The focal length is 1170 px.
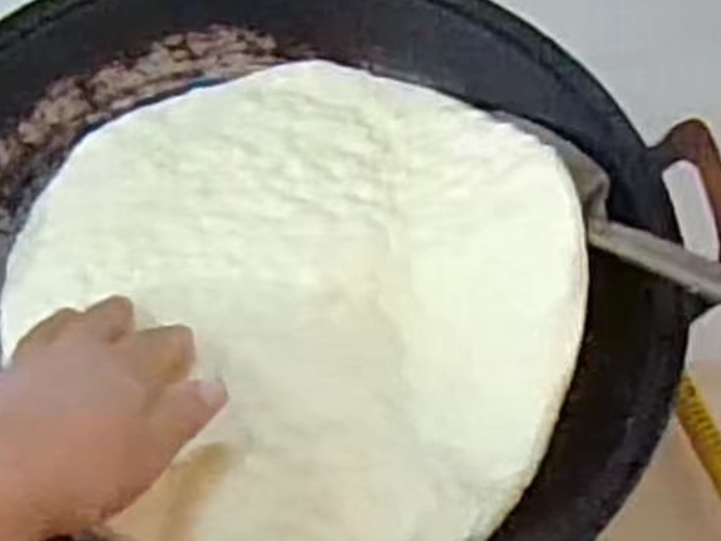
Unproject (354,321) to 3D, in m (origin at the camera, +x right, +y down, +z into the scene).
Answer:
(-0.003, 0.024, 0.541)

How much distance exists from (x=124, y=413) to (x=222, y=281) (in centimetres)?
13.9

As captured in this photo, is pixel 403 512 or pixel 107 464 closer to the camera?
pixel 107 464

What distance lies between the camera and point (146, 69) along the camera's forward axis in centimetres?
62.6

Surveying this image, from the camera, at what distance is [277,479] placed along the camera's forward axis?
0.506 meters

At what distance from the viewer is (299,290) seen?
552 mm

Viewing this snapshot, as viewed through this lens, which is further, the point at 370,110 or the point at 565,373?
the point at 370,110

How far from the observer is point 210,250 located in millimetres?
565

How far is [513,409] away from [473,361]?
3.0 centimetres

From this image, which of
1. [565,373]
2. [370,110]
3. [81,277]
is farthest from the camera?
[370,110]

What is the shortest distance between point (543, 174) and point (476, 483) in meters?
0.146

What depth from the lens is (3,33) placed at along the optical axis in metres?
0.583

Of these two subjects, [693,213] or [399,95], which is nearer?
[693,213]

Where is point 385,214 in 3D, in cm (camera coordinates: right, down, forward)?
(1.2, -2.7, 57.0)

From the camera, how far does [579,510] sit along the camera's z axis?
50.0cm

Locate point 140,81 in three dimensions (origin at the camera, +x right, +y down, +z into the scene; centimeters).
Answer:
(-11.8, -10.2, 62.6)

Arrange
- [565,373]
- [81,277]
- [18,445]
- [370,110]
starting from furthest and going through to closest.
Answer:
[370,110]
[81,277]
[565,373]
[18,445]

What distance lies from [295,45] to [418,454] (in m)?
0.253

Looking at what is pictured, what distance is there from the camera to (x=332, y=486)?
0.501 meters

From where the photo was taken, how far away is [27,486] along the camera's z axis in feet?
1.237

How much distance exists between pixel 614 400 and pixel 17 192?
315 mm

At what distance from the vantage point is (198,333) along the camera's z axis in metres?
0.538

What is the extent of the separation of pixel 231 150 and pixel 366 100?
0.261ft
